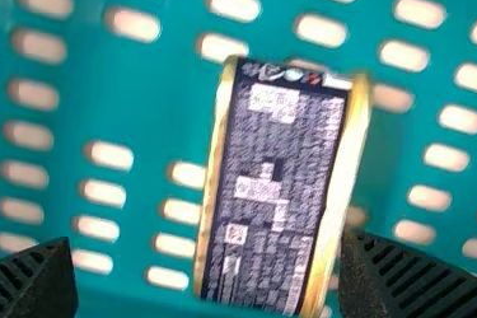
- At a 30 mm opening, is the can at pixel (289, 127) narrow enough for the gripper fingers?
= No
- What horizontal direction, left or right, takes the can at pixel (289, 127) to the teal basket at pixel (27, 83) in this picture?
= left
